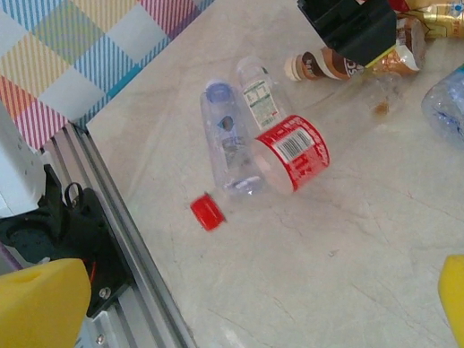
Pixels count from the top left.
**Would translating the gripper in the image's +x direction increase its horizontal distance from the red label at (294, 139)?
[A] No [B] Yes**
A

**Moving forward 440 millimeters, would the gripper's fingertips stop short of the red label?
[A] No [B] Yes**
A

